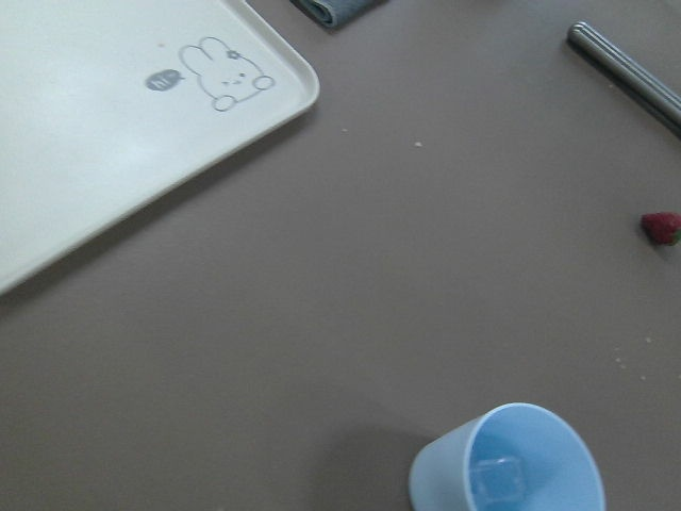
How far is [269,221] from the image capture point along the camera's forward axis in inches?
13.31

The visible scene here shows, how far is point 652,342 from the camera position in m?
0.423

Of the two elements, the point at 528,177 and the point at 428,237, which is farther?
the point at 528,177

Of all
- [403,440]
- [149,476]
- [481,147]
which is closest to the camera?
[149,476]

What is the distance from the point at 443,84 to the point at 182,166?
0.266 meters

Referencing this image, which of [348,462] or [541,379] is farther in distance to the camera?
[541,379]

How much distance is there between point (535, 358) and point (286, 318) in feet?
0.631

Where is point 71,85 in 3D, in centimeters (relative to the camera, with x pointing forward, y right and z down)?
(32.7, -17.8, -11.4)

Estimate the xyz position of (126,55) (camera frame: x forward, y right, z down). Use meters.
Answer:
(0.352, -0.153, -0.144)

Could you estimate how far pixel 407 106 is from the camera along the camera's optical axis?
0.437 m

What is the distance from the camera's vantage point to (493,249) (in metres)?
0.402

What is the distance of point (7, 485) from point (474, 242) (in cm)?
33.4

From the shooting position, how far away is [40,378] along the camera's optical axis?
0.827ft

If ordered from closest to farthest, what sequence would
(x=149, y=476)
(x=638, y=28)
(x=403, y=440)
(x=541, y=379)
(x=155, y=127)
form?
(x=149, y=476) < (x=403, y=440) < (x=155, y=127) < (x=541, y=379) < (x=638, y=28)

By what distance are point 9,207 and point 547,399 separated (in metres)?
0.371

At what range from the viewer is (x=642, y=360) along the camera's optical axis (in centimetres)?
40.9

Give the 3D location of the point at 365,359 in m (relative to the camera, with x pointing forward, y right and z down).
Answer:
(0.320, 0.016, 0.065)

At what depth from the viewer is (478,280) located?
382 millimetres

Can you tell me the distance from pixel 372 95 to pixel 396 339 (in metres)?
0.217

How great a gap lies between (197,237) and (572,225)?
0.331 meters

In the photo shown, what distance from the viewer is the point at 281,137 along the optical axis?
14.67 inches

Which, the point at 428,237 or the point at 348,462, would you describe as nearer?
the point at 348,462

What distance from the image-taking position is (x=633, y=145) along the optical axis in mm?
542
